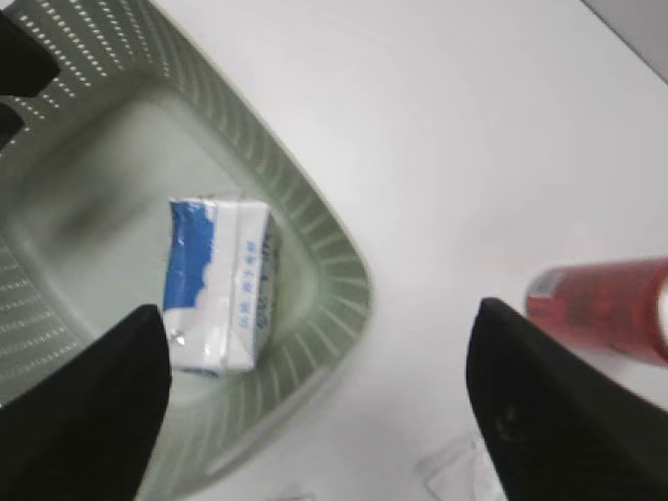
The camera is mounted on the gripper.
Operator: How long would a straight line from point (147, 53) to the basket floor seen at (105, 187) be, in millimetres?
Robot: Approx. 92 millimetres
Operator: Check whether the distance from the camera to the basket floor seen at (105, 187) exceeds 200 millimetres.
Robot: Yep
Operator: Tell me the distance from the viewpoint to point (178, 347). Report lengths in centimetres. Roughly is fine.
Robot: Approx. 26 centimetres
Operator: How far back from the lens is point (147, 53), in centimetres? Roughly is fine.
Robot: Approx. 34 centimetres
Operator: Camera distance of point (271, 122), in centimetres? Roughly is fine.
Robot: Approx. 37 centimetres
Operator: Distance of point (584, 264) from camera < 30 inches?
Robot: Yep
